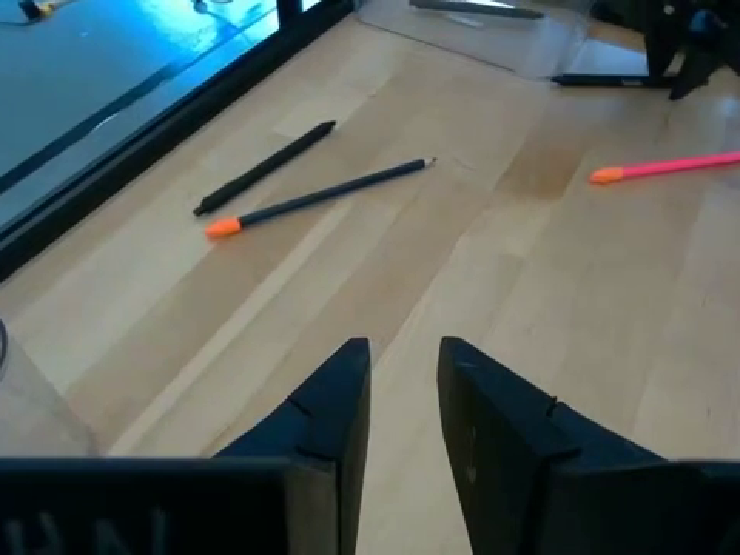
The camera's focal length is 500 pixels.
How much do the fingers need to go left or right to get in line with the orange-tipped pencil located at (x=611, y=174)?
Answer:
7.4 in to the right
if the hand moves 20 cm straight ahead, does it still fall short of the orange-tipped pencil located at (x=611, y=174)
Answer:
yes
